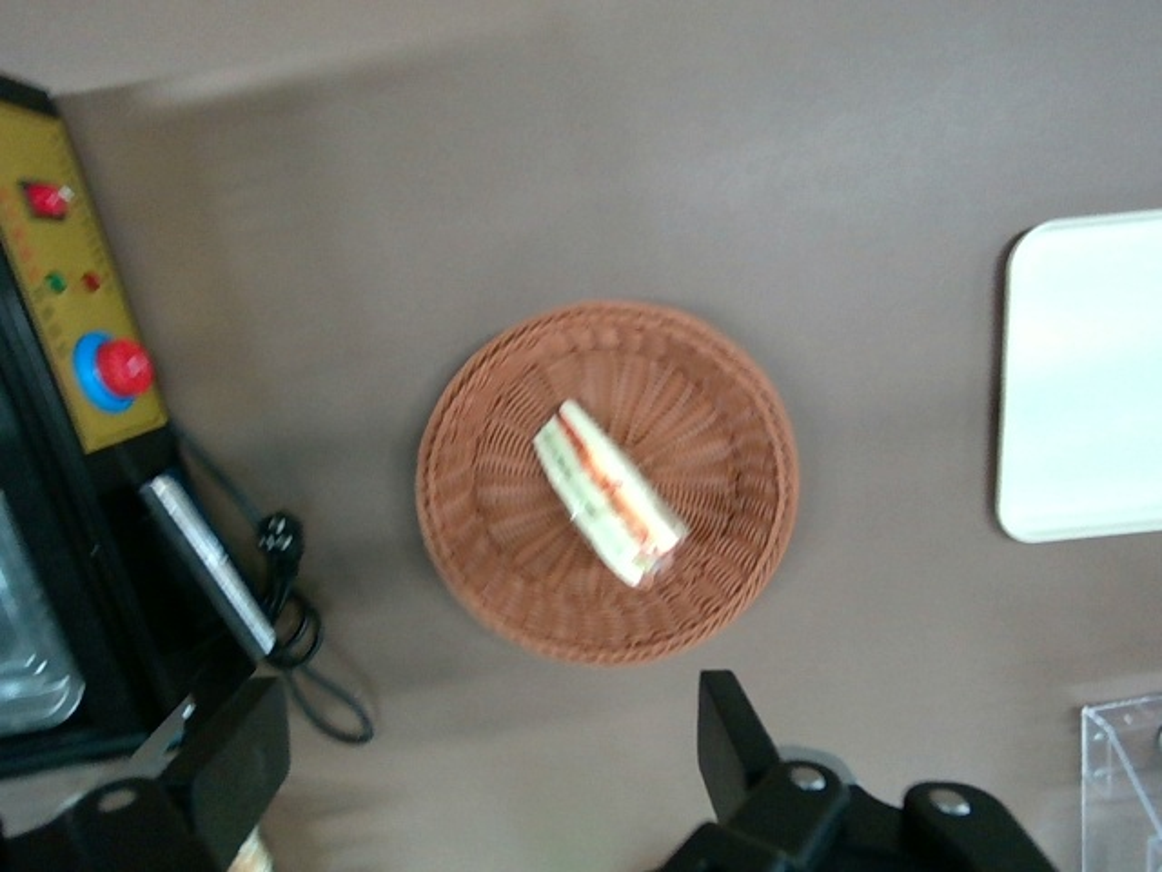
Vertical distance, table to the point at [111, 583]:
15 cm
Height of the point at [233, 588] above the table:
9 cm
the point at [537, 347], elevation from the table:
3 cm
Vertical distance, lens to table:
57 cm
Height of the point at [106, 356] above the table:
8 cm
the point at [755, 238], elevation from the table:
0 cm
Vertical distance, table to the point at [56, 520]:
16 cm
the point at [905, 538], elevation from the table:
0 cm
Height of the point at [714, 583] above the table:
4 cm
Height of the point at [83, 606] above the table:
17 cm
